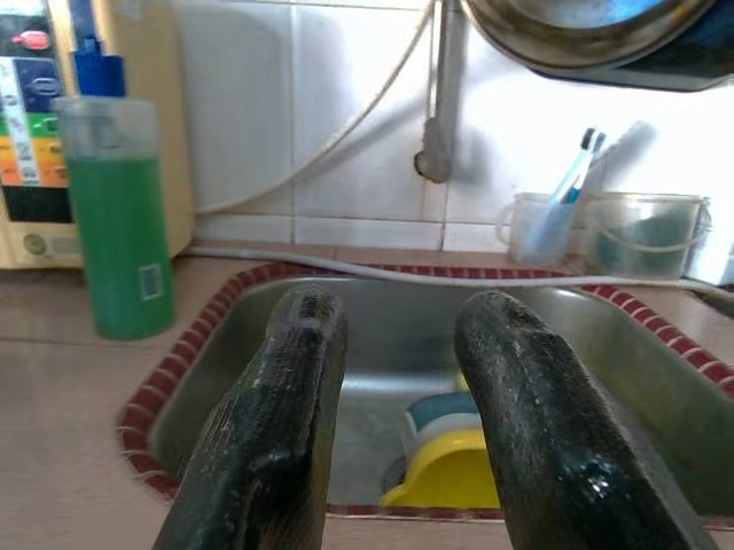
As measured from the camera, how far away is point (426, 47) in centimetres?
50.2

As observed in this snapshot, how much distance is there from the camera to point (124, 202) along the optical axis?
314 millimetres

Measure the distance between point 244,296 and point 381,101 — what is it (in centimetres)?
26.7

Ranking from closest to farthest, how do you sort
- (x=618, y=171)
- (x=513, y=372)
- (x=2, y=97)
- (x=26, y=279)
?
(x=513, y=372) < (x=2, y=97) < (x=26, y=279) < (x=618, y=171)

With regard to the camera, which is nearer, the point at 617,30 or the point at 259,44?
the point at 617,30

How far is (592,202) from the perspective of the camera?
49.5 centimetres

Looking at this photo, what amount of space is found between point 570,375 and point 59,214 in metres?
0.440

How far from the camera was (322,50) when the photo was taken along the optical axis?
0.511 m

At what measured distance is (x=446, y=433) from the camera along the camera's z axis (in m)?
0.360

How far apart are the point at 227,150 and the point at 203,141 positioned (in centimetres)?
2.9

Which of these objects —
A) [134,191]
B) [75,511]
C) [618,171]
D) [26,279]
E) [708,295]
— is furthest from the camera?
[618,171]

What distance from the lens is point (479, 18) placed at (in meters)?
0.480

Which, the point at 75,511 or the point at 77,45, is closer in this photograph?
the point at 75,511

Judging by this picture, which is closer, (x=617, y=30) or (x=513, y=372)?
(x=513, y=372)

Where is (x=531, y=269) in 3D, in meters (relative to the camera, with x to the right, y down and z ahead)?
(0.186, -0.003, 0.534)

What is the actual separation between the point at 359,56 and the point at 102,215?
33.1 cm

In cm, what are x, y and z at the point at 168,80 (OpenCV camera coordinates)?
(-19.6, -18.6, 44.7)

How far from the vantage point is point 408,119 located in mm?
535

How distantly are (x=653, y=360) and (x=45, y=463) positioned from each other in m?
0.448

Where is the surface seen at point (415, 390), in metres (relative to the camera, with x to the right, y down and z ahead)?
(0.053, 0.137, 0.540)

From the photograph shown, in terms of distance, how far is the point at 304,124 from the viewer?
0.536 metres

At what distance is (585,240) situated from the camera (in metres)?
0.510

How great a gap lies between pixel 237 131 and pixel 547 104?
0.358m
